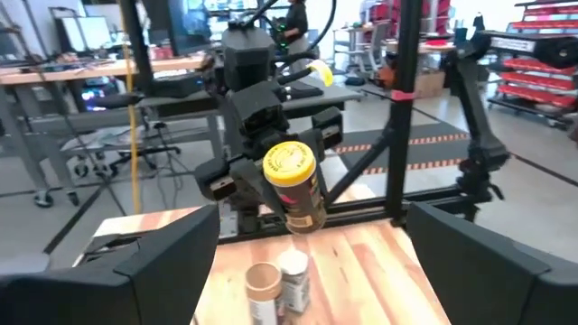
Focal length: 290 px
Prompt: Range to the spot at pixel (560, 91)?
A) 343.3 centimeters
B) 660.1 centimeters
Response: A)

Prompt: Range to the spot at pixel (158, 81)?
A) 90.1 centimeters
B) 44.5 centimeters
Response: A)

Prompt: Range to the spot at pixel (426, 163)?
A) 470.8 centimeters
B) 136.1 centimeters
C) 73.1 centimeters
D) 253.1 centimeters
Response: D)

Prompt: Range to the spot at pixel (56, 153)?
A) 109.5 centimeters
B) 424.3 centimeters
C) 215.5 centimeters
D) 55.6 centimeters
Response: C)

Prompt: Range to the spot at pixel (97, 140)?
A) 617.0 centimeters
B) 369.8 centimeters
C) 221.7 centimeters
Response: C)

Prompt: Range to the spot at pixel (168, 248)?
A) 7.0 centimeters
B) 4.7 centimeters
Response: A)

